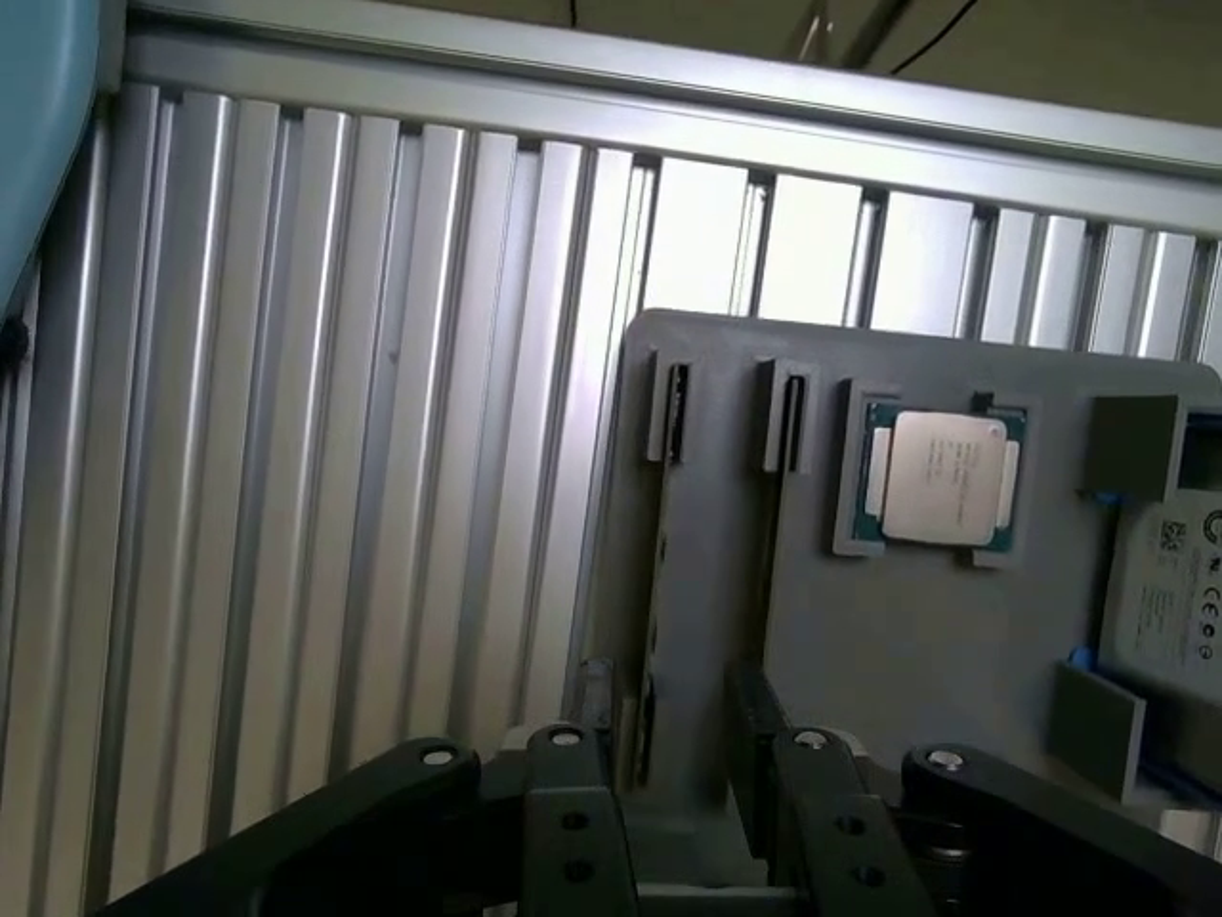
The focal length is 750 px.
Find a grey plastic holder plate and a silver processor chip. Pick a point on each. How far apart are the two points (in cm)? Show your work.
Grey plastic holder plate: at (913, 644), depth ~ 25.8 cm
Silver processor chip: at (948, 457), depth ~ 24.0 cm
Difference across the image ~ 6.4 cm
Depth difference = 25.8 - 24.0 = 1.8 cm
Straight-line distance = sqrt(difference across the image**2 + depth difference**2) = sqrt(6.4**2 + 1.8**2) = 6.6 cm
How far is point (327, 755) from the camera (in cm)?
26.1
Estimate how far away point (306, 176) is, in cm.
25.1
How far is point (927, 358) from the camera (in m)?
0.253
